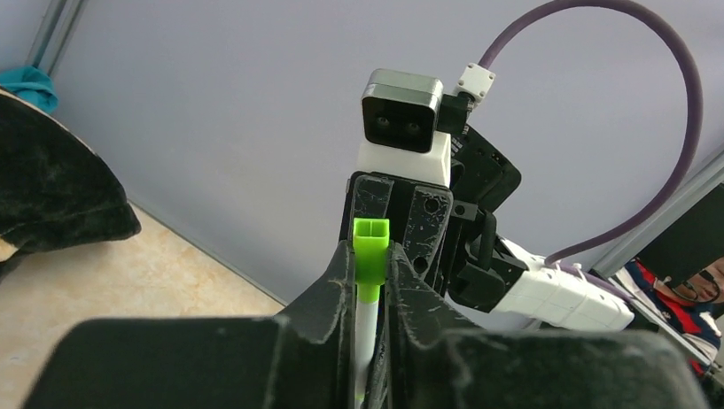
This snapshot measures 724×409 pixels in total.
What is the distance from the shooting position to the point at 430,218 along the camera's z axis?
20.9 cm

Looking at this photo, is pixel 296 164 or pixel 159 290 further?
pixel 296 164

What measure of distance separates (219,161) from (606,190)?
2.354 feet

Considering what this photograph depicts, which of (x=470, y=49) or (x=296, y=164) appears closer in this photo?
(x=470, y=49)

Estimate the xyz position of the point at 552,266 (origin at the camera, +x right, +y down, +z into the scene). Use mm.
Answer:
(198, 64, 390)

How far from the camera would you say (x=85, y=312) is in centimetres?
47.6

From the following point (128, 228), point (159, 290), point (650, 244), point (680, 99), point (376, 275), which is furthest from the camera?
point (650, 244)

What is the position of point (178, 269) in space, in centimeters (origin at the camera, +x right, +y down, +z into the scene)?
(-29.7, 10.5, 62.6)

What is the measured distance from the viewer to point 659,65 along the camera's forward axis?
1.977 feet

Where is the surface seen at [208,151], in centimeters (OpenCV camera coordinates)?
(-28.6, -9.9, 72.0)

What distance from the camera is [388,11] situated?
0.615 meters

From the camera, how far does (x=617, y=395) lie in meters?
0.030

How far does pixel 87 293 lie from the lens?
495mm

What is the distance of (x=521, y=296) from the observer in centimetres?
35.4

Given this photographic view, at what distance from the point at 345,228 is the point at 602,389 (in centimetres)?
20.2

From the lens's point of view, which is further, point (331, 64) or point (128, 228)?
point (331, 64)

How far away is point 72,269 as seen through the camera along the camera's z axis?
50.8 centimetres

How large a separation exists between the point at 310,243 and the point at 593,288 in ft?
1.655

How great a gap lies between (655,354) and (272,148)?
713 millimetres

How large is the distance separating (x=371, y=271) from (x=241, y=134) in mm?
627

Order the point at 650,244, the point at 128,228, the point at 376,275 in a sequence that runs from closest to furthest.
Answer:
the point at 376,275
the point at 128,228
the point at 650,244

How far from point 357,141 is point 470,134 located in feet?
1.395

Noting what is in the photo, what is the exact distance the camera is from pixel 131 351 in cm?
3.3
